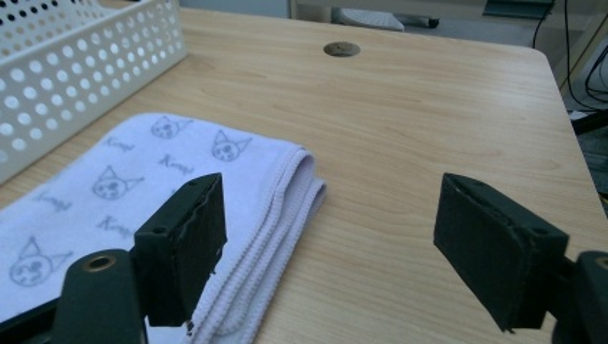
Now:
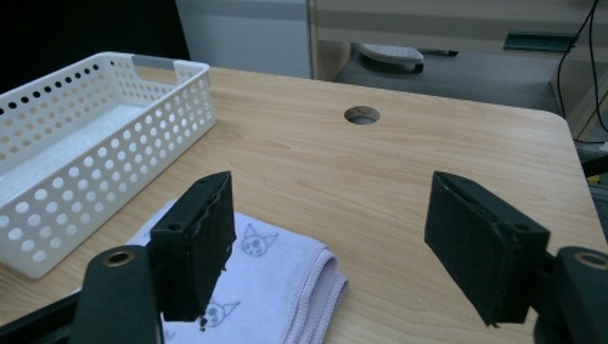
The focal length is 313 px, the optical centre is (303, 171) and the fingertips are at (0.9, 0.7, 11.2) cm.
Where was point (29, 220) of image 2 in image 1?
out of view
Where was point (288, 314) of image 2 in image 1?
[262, 210]
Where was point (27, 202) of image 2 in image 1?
out of view
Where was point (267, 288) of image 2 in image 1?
[239, 189]
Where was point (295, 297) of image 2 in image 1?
[269, 193]
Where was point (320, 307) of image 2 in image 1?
[296, 206]
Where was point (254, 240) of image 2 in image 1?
[225, 145]
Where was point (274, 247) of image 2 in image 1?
[247, 151]
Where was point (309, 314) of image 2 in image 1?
[284, 211]
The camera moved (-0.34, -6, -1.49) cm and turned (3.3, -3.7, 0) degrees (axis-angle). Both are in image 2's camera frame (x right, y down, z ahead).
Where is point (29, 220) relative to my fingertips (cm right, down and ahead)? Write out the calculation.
Match in image 1: out of view, so can't triangulate
Estimated depth ≈ 24.6 cm
Right of the camera ≈ -21.8 cm
Down from the camera ≈ 3.9 cm
Offset = (right, down, depth) - fingertips = (-21.8, 3.9, 24.6) - (0.9, 0.7, 11.2) = (-22.7, 3.2, 13.4) cm
Between the fingers? no
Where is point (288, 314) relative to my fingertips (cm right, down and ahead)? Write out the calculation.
Match in image 1: (262, 210)
Lens distortion: small
Corrected for the turn = (262, 210) rotated by (-3.3, 3.7, 0) degrees = (282, 228)
Disparity in y = 228 - 314 = -86 px
Pixels from centre = 228 - 171 = 57 px
Depth = (focal length · move down - pixels from centre · move ahead) / disparity = (313 · (-6) - 57 · (-1.49)) / (-86) = (-1878 - (-84.93)) / (-86) = -1793.07 / (-86) = 20.8 cm
Right of the camera = (x - centre x) · depth / focal length = (288 - 303) · 20.8 / 313 = -1.0 cm
Down from the camera = (y - centre y) · depth / focal length = (314 - 171) · 20.8 / 313 = 9.5 cm
Offset = (right, down, depth) - fingertips = (-1.0, 9.5, 20.8) - (0.9, 0.7, 11.2) = (-1.9, 8.8, 9.6) cm
Between the fingers? no
